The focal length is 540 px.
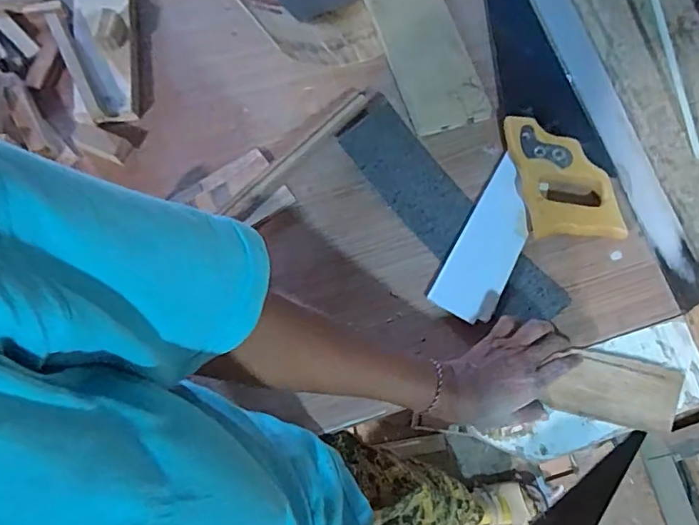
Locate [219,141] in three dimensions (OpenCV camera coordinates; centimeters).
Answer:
(-13.6, -12.8, 65.3)

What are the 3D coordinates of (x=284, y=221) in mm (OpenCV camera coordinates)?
(-63, -39, 595)

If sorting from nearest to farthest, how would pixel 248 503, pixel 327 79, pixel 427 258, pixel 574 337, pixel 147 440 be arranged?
1. pixel 147 440
2. pixel 248 503
3. pixel 574 337
4. pixel 427 258
5. pixel 327 79

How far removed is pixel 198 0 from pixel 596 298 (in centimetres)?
56.7

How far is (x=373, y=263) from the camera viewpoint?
0.557 metres

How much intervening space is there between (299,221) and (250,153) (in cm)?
9.3

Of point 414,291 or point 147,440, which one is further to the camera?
point 414,291

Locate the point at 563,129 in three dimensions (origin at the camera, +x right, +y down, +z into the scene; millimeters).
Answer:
(241, -146, 589)

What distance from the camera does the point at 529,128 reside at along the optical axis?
0.563 m

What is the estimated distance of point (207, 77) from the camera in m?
0.674

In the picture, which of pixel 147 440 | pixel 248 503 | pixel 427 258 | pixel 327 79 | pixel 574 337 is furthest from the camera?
pixel 327 79

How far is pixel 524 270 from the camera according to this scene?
20.74 inches

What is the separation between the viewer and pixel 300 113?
0.642 m

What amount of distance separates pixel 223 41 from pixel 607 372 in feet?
1.835

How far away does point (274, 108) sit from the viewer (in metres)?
0.651

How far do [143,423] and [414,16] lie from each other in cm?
57.1

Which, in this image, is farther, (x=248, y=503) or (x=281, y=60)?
(x=281, y=60)

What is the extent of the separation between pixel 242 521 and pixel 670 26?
58.5 centimetres

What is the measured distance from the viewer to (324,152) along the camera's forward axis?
0.600 meters

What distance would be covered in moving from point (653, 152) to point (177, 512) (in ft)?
1.625

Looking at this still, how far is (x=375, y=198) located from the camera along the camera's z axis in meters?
0.585

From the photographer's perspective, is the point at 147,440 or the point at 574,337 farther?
the point at 574,337

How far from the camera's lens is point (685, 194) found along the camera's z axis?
465 mm
